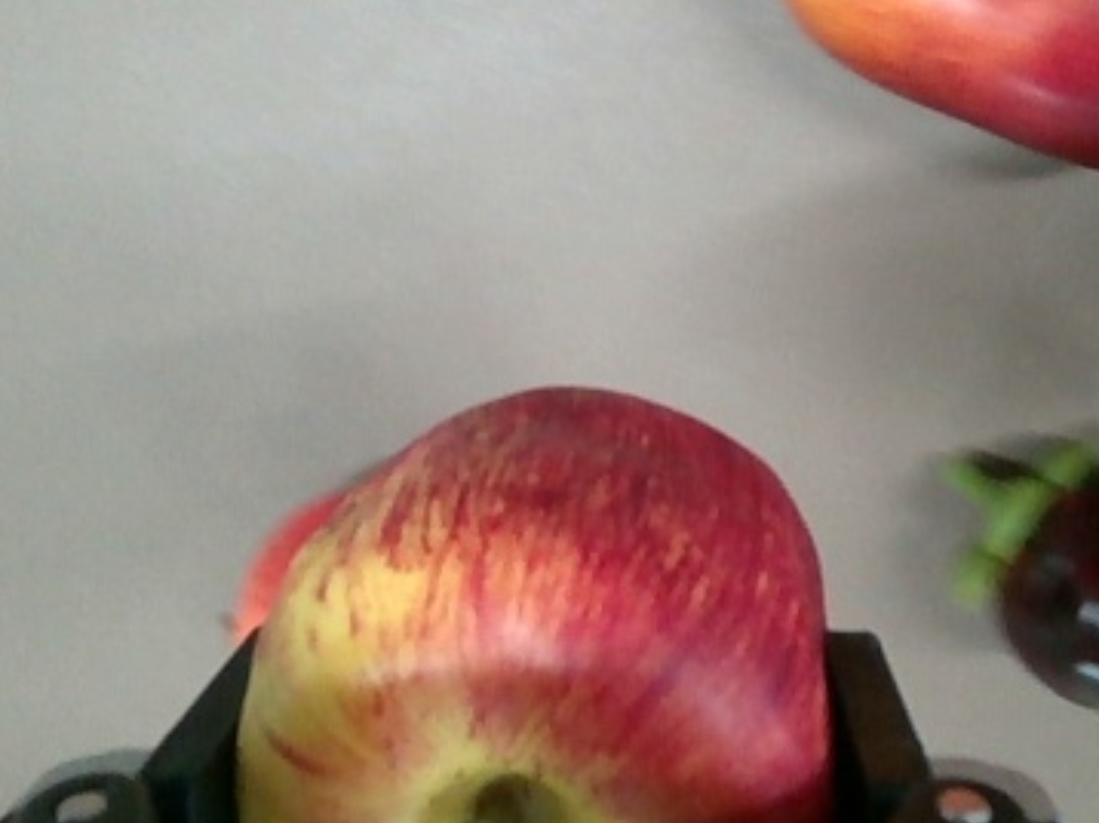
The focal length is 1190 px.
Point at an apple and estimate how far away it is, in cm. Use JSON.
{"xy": [535, 729], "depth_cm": 11.4}
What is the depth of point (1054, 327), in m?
0.319
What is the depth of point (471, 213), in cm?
34.3
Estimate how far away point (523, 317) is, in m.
0.347
